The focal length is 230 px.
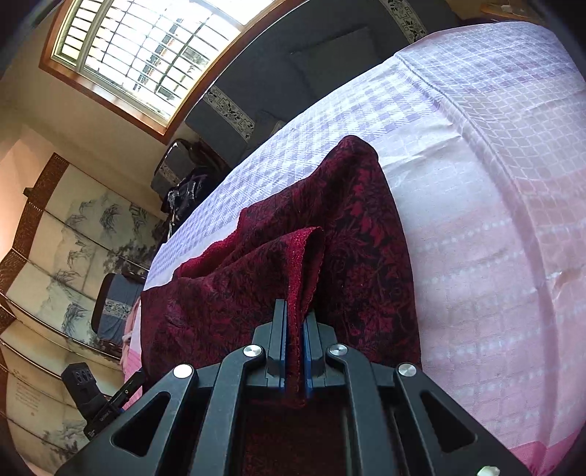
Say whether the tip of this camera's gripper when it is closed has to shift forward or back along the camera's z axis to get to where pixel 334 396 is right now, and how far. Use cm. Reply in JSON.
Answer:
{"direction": "back", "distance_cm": 6.6}

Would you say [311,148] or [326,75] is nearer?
[311,148]

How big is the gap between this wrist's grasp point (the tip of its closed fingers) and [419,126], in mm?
185

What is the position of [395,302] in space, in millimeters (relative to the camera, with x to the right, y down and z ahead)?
(51, 27, 104)

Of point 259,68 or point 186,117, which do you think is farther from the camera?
point 186,117

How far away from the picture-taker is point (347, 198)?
0.471 feet

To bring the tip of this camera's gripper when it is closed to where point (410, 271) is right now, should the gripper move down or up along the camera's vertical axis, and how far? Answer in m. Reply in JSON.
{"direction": "up", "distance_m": 0.025}

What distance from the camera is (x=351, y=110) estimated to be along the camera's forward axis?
24.4cm

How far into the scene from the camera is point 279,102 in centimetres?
94.2

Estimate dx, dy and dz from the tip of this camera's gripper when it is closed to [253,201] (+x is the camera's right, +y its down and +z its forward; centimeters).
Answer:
(-5.6, -10.1, 17.7)

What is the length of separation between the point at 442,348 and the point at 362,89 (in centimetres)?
32.4

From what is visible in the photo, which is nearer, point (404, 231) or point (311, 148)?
point (404, 231)

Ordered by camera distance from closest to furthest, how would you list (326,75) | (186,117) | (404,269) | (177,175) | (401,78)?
(404,269)
(401,78)
(326,75)
(186,117)
(177,175)

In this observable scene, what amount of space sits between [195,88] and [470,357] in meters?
1.554

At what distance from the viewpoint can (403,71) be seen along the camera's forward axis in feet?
0.656

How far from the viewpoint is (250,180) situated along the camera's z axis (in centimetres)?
35.4

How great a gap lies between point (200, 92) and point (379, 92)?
4.252 ft

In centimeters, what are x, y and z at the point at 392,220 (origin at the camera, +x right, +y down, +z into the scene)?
(5.7, -1.7, 12.1)

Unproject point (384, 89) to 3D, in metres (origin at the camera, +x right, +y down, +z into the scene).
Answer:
(0.115, -0.202, 0.217)

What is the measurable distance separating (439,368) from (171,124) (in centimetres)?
173.7

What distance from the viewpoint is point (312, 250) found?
0.422 ft

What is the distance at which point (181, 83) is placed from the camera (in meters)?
1.149

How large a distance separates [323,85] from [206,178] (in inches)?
27.43

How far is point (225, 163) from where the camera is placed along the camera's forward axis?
128.9 centimetres

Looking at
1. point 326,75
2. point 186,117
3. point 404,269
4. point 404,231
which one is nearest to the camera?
point 404,269

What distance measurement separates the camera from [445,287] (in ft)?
0.327

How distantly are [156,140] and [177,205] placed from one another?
2.717 ft
